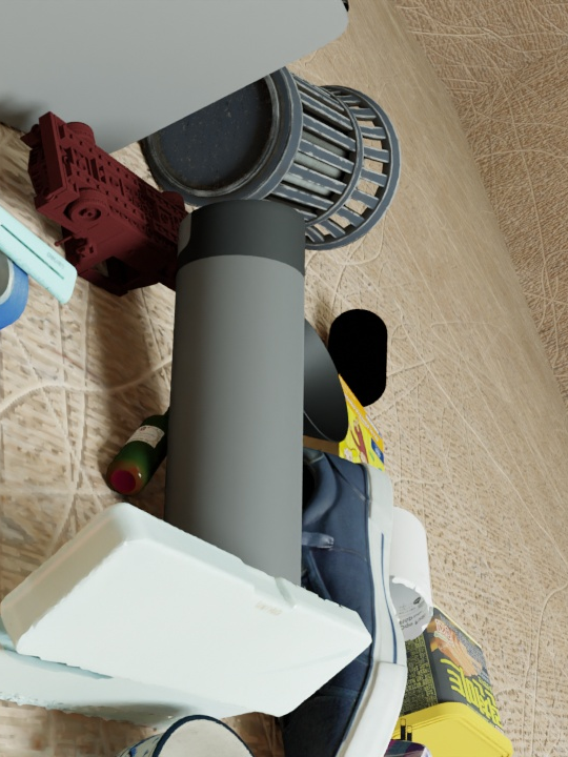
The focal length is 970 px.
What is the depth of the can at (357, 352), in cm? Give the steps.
Opposite edges: (362, 309), (362, 405)
Actual size across the view ~ 10.0 cm
Size in pixels = 405 - 309 = 96 px
Depth = focal length * actual size / size in pixels = 970 * 10.0 / 96 = 101.0 cm
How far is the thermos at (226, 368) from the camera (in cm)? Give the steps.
Opposite edges: (241, 200), (233, 556)
Actual size across the view ~ 21.9 cm
Size in pixels = sqrt((241 - 233)**2 + (556 - 200)**2) = 356 px
Depth = focal length * actual size / size in pixels = 970 * 21.9 / 356 = 59.7 cm
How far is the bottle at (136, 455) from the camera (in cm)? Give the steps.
Opposite edges: (167, 412), (110, 488)
Actual size across the view ~ 6.0 cm
Size in pixels = sqrt((167 - 110)**2 + (488 - 412)**2) = 95 px
Depth = focal length * actual size / size in pixels = 970 * 6.0 / 95 = 61.3 cm
